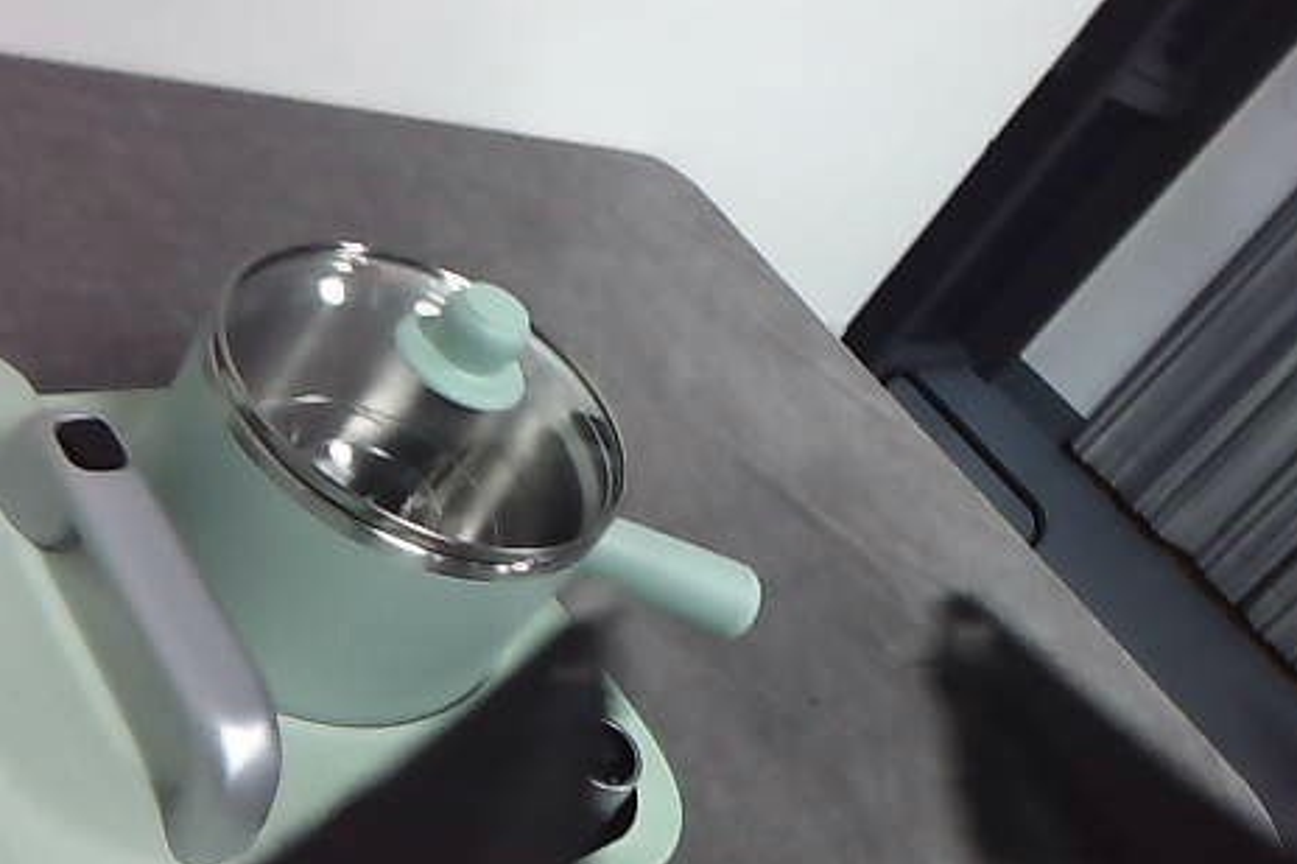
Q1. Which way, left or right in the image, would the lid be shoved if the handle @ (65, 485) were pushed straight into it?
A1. right

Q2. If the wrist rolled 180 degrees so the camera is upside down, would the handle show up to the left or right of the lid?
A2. right

